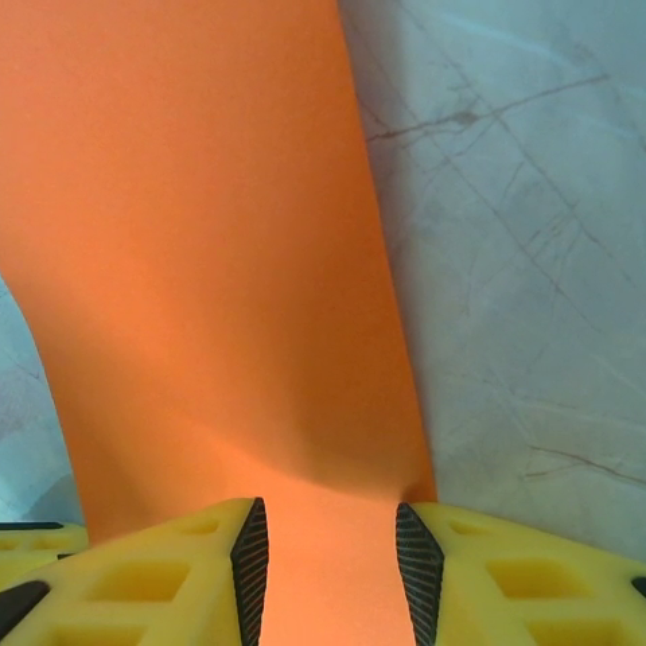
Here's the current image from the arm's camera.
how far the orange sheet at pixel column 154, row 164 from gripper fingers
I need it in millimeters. 68
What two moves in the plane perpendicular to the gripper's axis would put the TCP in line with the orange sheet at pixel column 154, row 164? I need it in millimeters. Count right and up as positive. [-30, 58]
